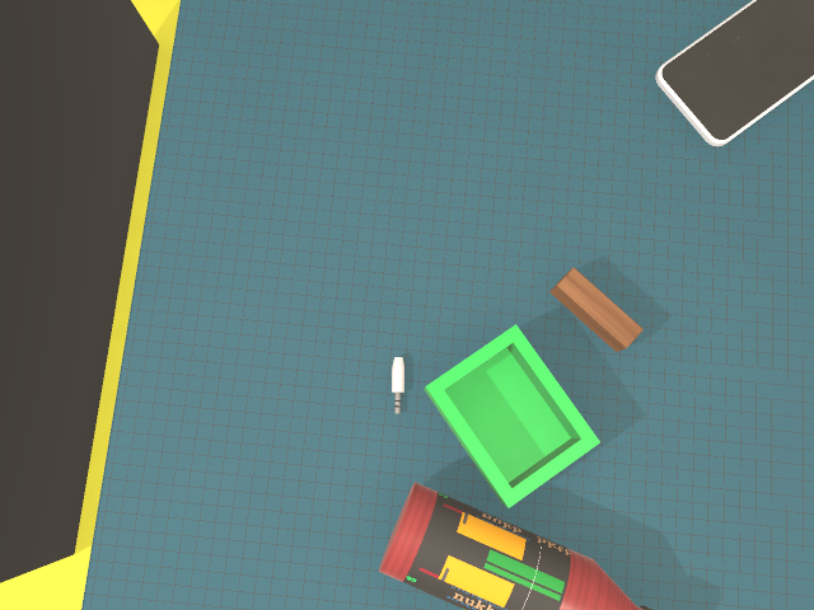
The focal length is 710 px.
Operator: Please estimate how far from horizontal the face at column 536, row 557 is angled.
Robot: 40 degrees.
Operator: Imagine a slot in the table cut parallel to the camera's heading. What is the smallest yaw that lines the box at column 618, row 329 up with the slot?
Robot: 48 degrees.
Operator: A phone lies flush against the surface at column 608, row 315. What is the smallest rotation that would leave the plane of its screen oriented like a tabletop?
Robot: 0 degrees.
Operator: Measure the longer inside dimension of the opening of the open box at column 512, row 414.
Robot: 7.1 cm.
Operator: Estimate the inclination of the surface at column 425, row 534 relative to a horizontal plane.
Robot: 11 degrees.
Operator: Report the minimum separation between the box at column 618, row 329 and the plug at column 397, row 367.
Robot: 10.9 cm.
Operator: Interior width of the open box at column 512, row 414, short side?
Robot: 5.2 cm.
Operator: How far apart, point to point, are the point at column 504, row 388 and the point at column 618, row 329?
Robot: 8.2 cm.
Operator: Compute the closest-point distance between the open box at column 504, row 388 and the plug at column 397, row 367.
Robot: 1.3 cm.
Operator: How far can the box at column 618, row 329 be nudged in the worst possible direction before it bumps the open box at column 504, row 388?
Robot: 3.9 cm.
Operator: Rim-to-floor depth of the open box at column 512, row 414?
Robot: 2.7 cm.
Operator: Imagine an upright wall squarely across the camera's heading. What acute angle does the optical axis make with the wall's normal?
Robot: 80 degrees.
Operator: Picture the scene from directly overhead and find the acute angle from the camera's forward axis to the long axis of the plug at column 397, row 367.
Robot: 0 degrees.
